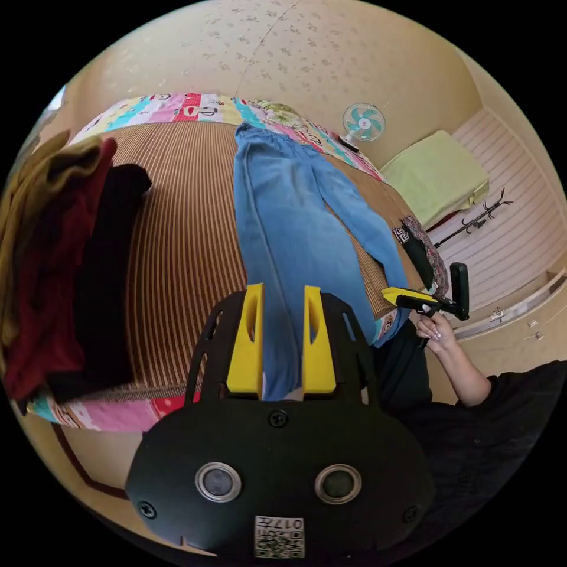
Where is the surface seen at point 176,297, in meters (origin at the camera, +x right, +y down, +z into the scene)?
(-0.169, 0.011, 0.224)

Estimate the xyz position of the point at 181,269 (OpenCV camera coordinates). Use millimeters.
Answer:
(-173, -35, 244)

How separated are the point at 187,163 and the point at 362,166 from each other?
1.365m

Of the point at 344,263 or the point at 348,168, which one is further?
the point at 348,168

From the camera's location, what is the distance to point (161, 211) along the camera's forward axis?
0.862 feet

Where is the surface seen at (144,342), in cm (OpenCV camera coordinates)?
(-20.2, 7.4, 18.1)

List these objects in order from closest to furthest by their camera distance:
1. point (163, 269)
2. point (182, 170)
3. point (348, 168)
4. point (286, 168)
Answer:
point (163, 269) → point (182, 170) → point (286, 168) → point (348, 168)

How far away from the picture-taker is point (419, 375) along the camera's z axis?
44.4cm

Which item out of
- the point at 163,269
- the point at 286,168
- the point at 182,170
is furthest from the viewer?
the point at 286,168

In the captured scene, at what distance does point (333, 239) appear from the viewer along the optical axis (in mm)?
420

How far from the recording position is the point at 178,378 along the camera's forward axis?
7.19 inches

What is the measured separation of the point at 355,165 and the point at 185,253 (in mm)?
1355

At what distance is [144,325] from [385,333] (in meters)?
0.578

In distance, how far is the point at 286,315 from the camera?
292 millimetres

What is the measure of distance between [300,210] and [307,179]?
0.209 m

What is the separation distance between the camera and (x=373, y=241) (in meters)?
0.548

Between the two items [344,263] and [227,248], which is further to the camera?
[344,263]

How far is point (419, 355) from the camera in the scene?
479 mm

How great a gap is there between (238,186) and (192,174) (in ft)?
0.447

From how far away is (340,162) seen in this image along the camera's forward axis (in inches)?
33.32

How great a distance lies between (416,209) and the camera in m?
1.750

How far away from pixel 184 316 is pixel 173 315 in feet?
0.055
